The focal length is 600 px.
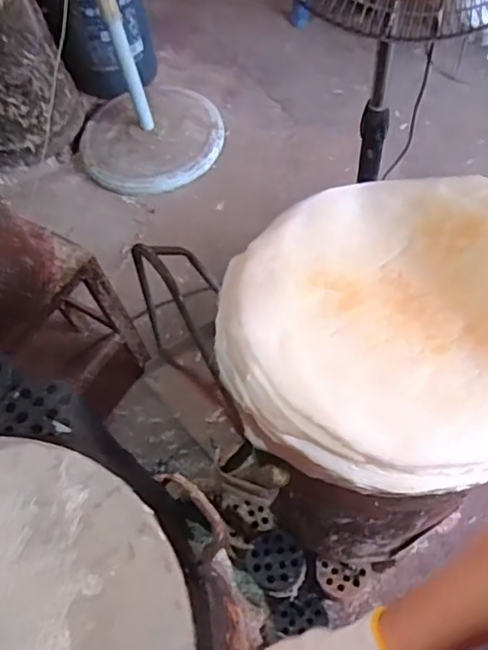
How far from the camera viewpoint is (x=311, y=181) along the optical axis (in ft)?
6.08

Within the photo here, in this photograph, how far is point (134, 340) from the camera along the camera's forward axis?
4.630 ft

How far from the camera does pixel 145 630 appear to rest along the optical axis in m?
0.46

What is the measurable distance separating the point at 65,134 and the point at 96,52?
0.33m

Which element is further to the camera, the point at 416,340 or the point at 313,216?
the point at 313,216

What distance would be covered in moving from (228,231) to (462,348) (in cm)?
122.9

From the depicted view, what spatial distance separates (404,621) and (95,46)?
219.8cm

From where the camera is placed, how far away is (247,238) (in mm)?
1773

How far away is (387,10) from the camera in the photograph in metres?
0.73

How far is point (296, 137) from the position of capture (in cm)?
193.4

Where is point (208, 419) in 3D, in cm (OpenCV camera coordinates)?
(-8.4, 23.0, 142.7)

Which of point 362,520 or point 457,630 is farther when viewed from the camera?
point 362,520

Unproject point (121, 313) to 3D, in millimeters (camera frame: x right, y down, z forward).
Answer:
(-270, -23, 1336)

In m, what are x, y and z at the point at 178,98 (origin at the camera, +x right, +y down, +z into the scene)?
(-0.228, -0.797, 2.182)

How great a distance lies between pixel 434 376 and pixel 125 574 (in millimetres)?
356

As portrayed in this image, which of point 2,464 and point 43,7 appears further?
point 43,7

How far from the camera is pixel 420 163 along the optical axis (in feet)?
5.99

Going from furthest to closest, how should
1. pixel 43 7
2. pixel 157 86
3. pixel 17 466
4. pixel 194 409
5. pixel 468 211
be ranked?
pixel 157 86
pixel 43 7
pixel 194 409
pixel 468 211
pixel 17 466

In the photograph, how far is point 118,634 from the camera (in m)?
0.46

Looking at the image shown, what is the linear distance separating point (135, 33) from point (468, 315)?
1.85 metres

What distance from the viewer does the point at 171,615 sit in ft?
1.53

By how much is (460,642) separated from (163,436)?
111.2 centimetres

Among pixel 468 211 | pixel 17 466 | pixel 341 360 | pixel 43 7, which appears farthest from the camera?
pixel 43 7
